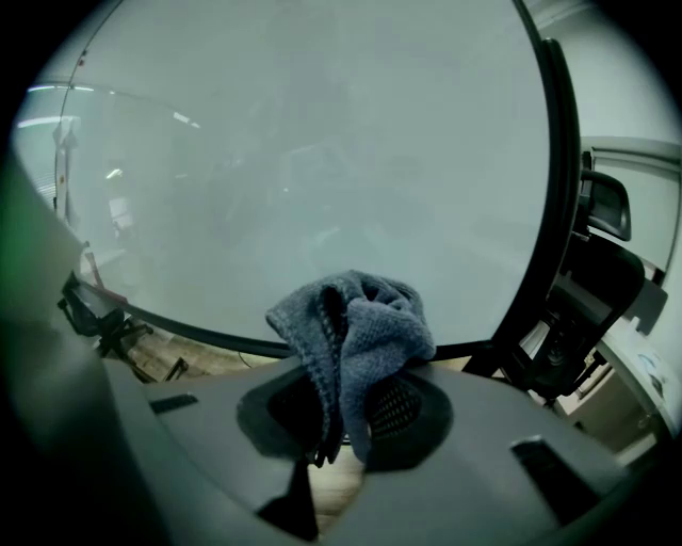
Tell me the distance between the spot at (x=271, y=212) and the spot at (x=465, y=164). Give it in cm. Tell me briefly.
Around 54.6 centimeters, point to point.
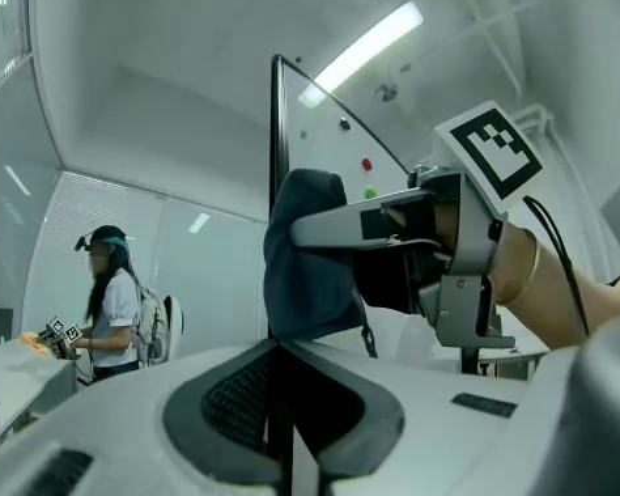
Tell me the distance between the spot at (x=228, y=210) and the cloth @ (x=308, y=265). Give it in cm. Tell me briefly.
Around 230.1 centimeters, point to point.
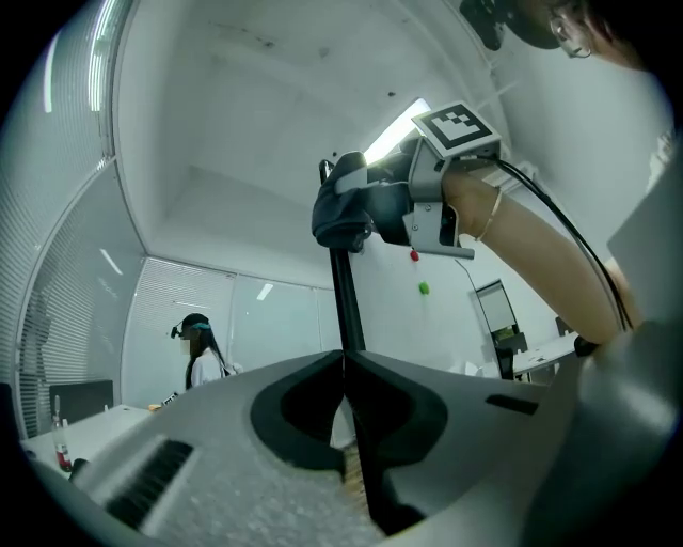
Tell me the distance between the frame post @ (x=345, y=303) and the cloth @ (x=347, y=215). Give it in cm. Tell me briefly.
Around 10.0 centimeters, point to point.
